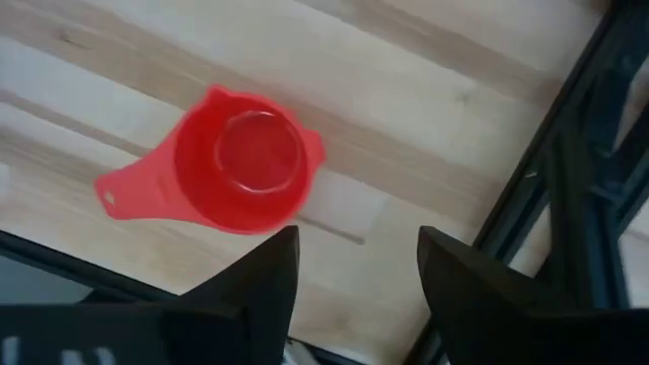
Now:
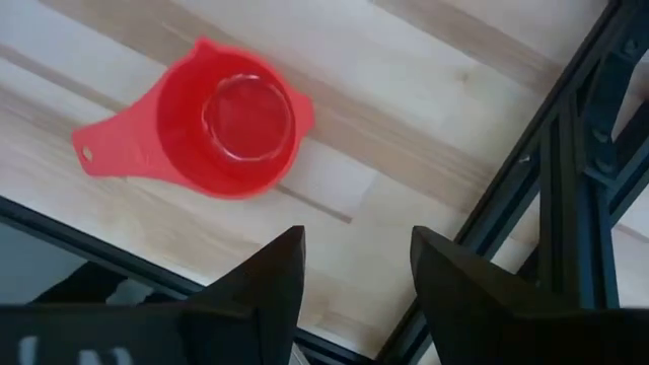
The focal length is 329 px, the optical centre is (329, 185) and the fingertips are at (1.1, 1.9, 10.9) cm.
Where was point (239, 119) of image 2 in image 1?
[250, 152]
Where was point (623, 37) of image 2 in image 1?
[619, 52]
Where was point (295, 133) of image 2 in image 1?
[307, 164]
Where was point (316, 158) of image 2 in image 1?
[329, 186]
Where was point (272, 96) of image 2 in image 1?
[280, 129]
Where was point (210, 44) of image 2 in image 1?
[222, 90]
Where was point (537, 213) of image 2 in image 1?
[548, 224]
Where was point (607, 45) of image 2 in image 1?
[605, 60]
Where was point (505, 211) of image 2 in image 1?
[516, 223]
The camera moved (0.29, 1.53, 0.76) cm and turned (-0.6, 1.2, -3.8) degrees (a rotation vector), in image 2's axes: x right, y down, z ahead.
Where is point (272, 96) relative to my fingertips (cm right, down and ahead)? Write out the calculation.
Match in image 1: (280, 129)
Lens distortion: small
Without the rotation = (280, 129) rotated by (0.6, -1.2, 3.8) degrees = (277, 122)
Shift in y = 122 - 96 = 26 px
Pixels from centre = 122 - 185 = -63 px
Depth = (focal length * move down - pixels from centre * move ahead) / shift = (329 * 1.53 - (-63) * 0.76) / 26 = (503.37 - (-47.88)) / 26 = 551.25 / 26 = 21.2 cm
Right of the camera = (x - centre x) * depth / focal length = (272 - 329) * 21.2 / 329 = -3.7 cm
Down from the camera = (y - centre y) * depth / focal length = (96 - 185) * 21.2 / 329 = -5.7 cm
Offset = (right, down, depth) - fingertips = (-3.7, -5.7, 21.2) - (1.1, 1.9, 10.9) = (-4.8, -7.6, 10.3) cm
Would closing now pinch that exact spot? no
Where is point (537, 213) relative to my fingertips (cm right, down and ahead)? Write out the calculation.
Match in image 1: (548, 224)
Lens distortion: small
Without the rotation = (548, 224) rotated by (0.6, -1.2, 3.8) degrees = (535, 234)
Shift in y = 234 - 213 = 21 px
Pixels from centre = 234 - 185 = 49 px
Depth = (focal length * move down - pixels from centre * move ahead) / shift = (329 * 1.53 - 49 * 0.76) / 21 = (503.37 - 37.24) / 21 = 466.13 / 21 = 22.2 cm
Right of the camera ~ 14.2 cm
Down from the camera ~ 1.9 cm
Offset = (right, down, depth) - fingertips = (14.2, 1.9, 22.2) - (1.1, 1.9, 10.9) = (13.1, 0.0, 11.3) cm
Would closing now pinch that exact spot? no
